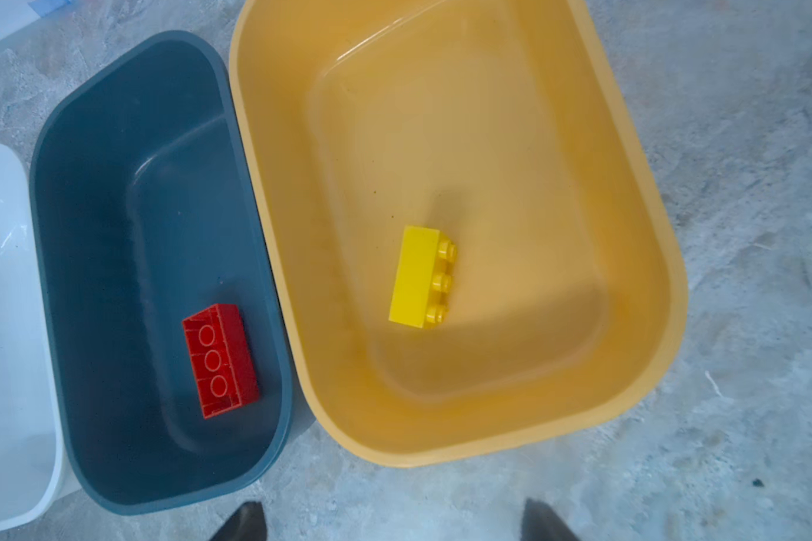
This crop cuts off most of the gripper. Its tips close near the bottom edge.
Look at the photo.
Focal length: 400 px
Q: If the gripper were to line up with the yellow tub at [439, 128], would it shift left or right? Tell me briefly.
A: The yellow tub at [439, 128] lies to the gripper's right.
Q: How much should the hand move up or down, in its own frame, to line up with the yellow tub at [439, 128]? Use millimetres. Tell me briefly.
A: Shift 66 millimetres up.
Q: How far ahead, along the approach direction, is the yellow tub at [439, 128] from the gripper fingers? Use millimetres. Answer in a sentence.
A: Ignoring sideways offset, the yellow tub at [439, 128] is ahead of the fingertips along the gripper's axis by 193 millimetres.
